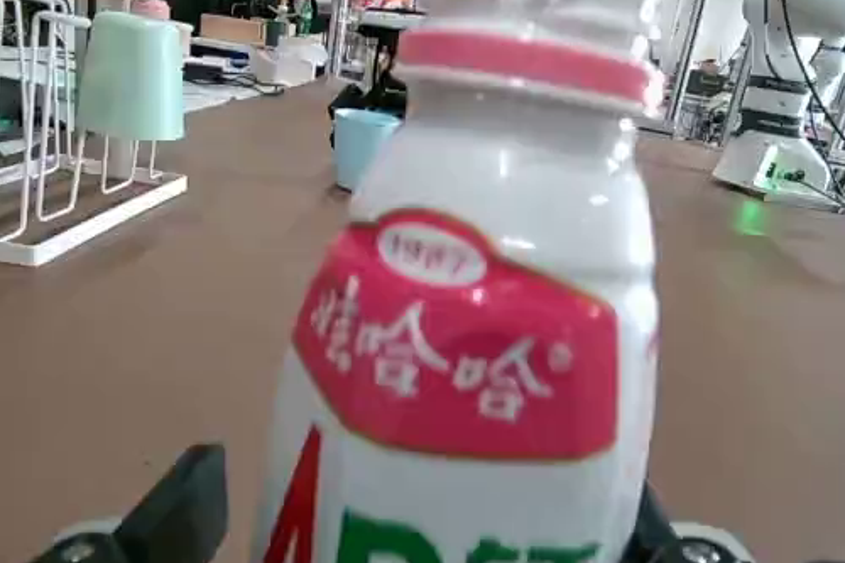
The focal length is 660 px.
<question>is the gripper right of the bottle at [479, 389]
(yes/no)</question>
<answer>no</answer>
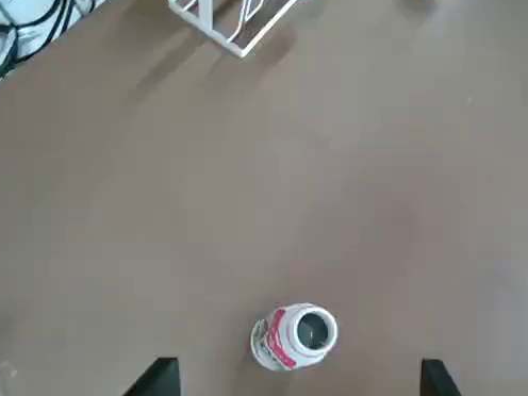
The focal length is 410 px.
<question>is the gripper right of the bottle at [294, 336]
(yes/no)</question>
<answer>yes</answer>
